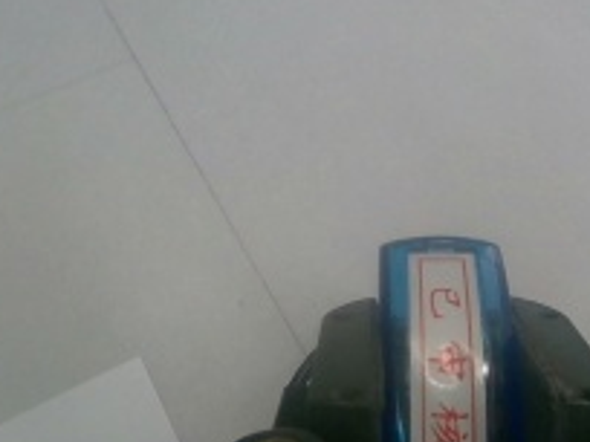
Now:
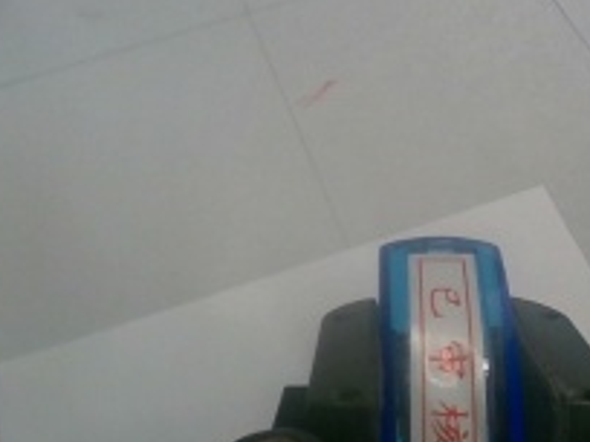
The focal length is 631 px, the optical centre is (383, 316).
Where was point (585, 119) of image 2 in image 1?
[195, 267]
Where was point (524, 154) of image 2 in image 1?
[125, 318]
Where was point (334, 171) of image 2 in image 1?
out of view
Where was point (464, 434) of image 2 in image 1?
moved
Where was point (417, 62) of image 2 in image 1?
[18, 218]
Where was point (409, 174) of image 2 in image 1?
out of view
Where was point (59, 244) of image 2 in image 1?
out of view
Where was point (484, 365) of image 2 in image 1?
moved
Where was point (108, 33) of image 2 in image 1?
out of view
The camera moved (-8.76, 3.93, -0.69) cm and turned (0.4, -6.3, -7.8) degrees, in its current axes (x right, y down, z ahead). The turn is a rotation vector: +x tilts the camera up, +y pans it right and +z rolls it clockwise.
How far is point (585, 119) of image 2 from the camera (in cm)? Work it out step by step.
Match in image 1: (195, 267)
Lens distortion: small
Corrected for the turn = (195, 267) rotated by (-0.4, 6.3, 7.8) degrees = (276, 253)
Shift in x = 276 - 585 = -309 px
Pixels from centre = 276 - 383 = -107 px
Depth = (focal length * move right - pixels from centre * move ahead) / shift = (631 * (-8.76) - (-107) * (-0.69)) / (-309) = (-5527.56 - 73.83) / (-309) = -5601.39 / (-309) = 18.1 cm
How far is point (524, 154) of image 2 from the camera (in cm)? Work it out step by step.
Match in image 1: (125, 318)
Lens distortion: small
Corrected for the turn = (125, 318) rotated by (-0.4, 6.3, 7.8) degrees = (204, 293)
Shift in x = 204 - 524 = -320 px
Pixels from centre = 204 - 383 = -179 px
Depth = (focal length * move right - pixels from centre * move ahead) / shift = (631 * (-8.76) - (-179) * (-0.69)) / (-320) = (-5527.56 - 123.51) / (-320) = -5651.07 / (-320) = 17.7 cm
